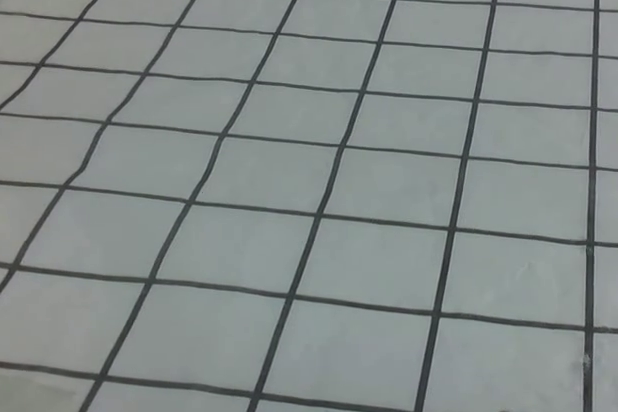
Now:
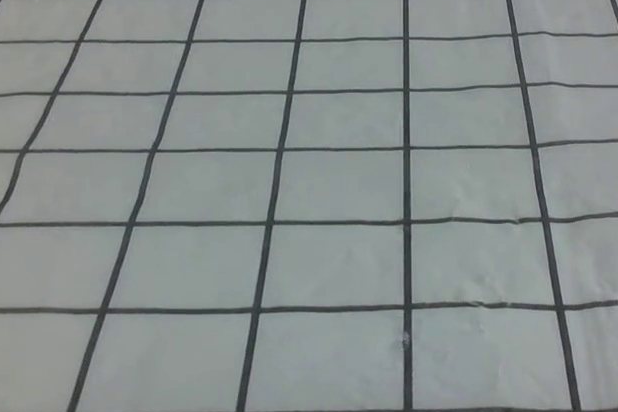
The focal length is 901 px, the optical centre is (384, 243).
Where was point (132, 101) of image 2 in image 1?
[324, 96]
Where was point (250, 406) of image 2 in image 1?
[428, 408]
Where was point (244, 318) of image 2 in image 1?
[424, 320]
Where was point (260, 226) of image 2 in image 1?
[442, 231]
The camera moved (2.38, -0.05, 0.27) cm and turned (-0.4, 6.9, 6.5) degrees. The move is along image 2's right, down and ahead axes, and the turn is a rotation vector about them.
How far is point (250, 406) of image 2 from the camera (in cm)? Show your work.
In image 1: (428, 408)
Lens distortion: small
With the camera's turn undone = (428, 408) rotated by (0.4, -6.9, -6.5) degrees = (338, 402)
Shift in x = 338 − 250 = 88 px
Pixels from centre = 338 − 384 = -46 px
Depth = (focal length × move right − pixels from centre × move ahead) ÷ shift = (901 × 2.38 − (-46) × 0.27) ÷ 88 = (2144.38 − (-12.42)) ÷ 88 = 2156.8 ÷ 88 = 24.5 cm
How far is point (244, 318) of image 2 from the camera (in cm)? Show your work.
In image 1: (424, 320)
Lens distortion: small
With the camera's turn undone = (424, 320) rotated by (0.4, -6.9, -6.5) degrees = (324, 315)
Shift in x = 324 − 244 = 80 px
Pixels from centre = 324 − 384 = -60 px
Depth = (focal length × move right − pixels from centre × move ahead) ÷ shift = (901 × 2.38 − (-60) × 0.27) ÷ 80 = (2144.38 − (-16.2)) ÷ 80 = 2160.58 ÷ 80 = 27.0 cm
